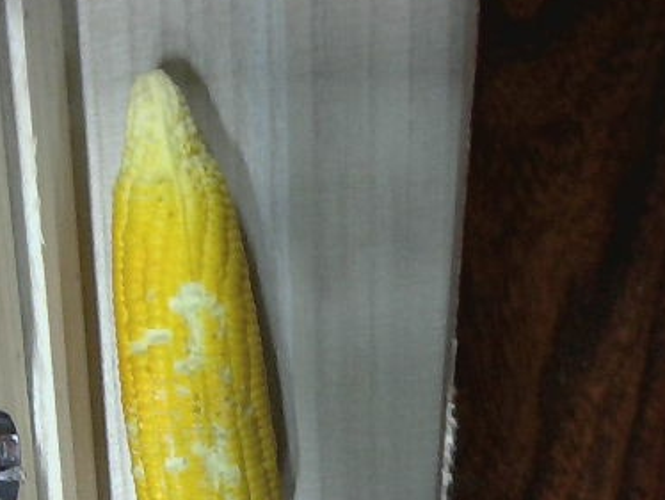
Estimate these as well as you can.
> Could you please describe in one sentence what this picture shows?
An ear of yellow corn with some pale patches lies on a light greyish surface, with pale wooden edges on the left and a dark brown wood-grain surface on the right.
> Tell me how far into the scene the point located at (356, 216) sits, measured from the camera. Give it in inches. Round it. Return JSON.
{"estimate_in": 11}
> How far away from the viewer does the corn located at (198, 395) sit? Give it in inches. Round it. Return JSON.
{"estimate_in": 10}
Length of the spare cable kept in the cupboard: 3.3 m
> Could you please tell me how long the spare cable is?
3.3 m
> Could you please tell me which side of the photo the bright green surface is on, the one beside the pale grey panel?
The surface beside the pale grey panel is dark brown, not bright green, and it's on the right.
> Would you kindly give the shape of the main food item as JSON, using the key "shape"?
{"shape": "long and tapered, narrowing towards the top"}
